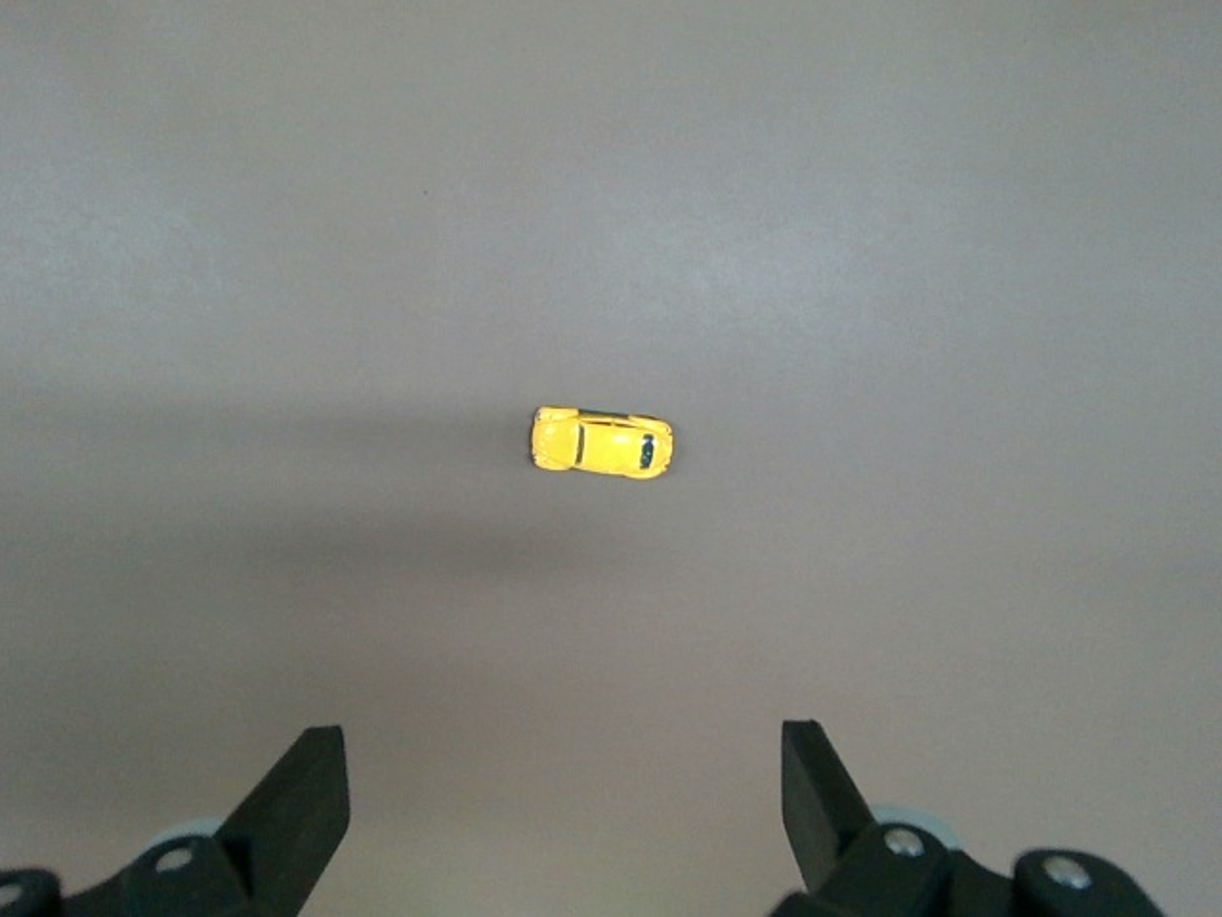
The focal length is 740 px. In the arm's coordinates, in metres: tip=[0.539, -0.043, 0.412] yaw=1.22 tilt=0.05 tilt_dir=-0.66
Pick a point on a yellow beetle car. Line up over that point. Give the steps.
Yellow beetle car: at (569, 438)
Spot straight below the gripper: (603, 455)
Error right in the image: about -0.025 m
Error up in the image: about 0.012 m
Image right, in the arm's axes = (cos(yaw), sin(yaw)) = (cos(1.22), sin(1.22)) = (0.344, 0.939)
Image up, in the arm's axes = (-sin(yaw), cos(yaw)) = (-0.939, 0.344)
Move = error right * image right + error up * image up = -0.025 * (0.344, 0.939) + 0.012 * (-0.939, 0.344) = (-0.020, -0.019) m
New position = tip + move = (0.539, -0.043) + (-0.020, -0.019) = (0.519, -0.062) m
Distance to move = sqrt((-0.020)^2 + (-0.019)^2) = 0.028 m
Lined up before moving (within 0.02 m)? 0.028 >= 0.02, so no
